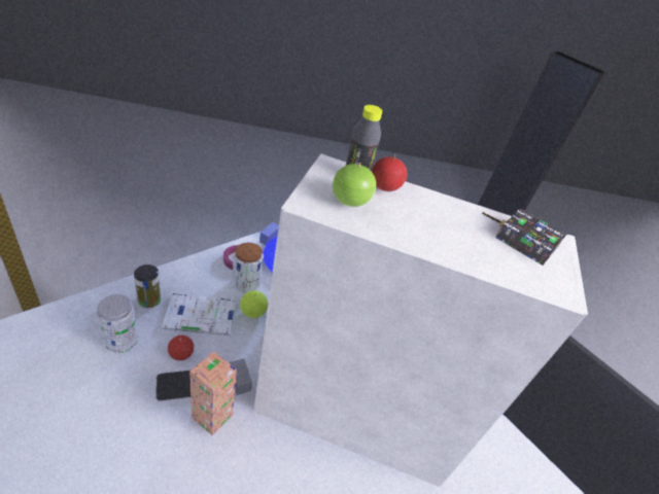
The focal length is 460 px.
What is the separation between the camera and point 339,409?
1.031m

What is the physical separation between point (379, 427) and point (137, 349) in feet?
2.217

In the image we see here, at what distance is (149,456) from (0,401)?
38.0 cm

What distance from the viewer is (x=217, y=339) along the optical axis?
1.301m

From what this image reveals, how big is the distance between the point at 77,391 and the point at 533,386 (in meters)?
1.328

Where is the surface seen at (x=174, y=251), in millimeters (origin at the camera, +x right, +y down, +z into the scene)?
(-933, 28, 2746)

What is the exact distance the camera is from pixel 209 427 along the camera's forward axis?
107.8cm

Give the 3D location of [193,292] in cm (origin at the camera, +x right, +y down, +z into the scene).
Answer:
(-42.2, 14.2, 141.0)

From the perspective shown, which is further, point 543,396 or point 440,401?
point 543,396

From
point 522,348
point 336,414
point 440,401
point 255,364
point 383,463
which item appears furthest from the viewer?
point 255,364

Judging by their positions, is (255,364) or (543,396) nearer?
(255,364)

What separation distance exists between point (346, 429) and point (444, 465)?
0.768ft

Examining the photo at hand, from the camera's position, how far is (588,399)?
133.5 cm

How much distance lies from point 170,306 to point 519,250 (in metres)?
0.991

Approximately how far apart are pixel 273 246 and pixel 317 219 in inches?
35.26

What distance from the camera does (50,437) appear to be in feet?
3.372

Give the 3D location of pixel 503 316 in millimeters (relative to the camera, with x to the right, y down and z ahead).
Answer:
(276, 111, 727)

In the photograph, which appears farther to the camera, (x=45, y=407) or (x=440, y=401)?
(x=45, y=407)

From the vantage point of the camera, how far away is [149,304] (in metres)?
1.323

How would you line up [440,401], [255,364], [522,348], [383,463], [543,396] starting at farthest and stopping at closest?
1. [543,396]
2. [255,364]
3. [383,463]
4. [440,401]
5. [522,348]

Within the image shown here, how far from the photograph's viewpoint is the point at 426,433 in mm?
984

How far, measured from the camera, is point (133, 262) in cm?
262.1

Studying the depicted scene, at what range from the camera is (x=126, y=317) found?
1144 millimetres
